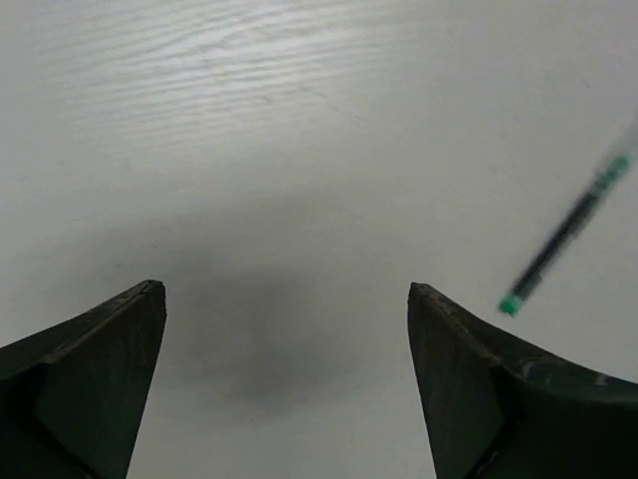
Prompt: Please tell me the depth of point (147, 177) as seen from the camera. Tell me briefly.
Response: 24.3cm from the camera.

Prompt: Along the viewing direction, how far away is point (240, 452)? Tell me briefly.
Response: 28.4cm or so.

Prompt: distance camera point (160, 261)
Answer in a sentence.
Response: It's 25.3cm away.

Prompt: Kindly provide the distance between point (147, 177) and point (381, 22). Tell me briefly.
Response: Estimated: 14.3cm.

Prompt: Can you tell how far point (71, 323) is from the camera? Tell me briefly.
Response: Approximately 10.4cm.

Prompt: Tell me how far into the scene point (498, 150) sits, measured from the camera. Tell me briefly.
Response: About 27.5cm.

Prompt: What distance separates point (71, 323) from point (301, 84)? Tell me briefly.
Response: 18.0cm or so.

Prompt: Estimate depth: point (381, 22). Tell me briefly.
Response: About 24.9cm from the camera.

